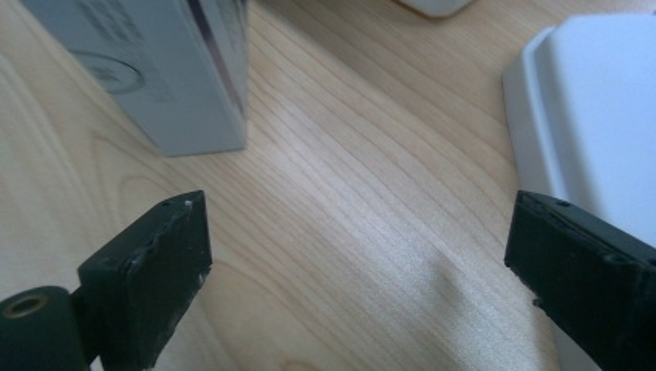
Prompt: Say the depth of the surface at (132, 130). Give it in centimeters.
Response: 15.3 centimeters

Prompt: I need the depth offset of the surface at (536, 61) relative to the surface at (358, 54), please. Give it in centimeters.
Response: -2.7 centimeters

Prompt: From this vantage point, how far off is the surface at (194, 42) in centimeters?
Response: 9.3 centimeters

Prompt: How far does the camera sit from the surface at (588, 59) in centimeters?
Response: 12.9 centimeters

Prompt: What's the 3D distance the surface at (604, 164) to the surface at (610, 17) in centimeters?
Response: 7.1 centimeters

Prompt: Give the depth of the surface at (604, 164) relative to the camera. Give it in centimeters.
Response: 11.1 centimeters

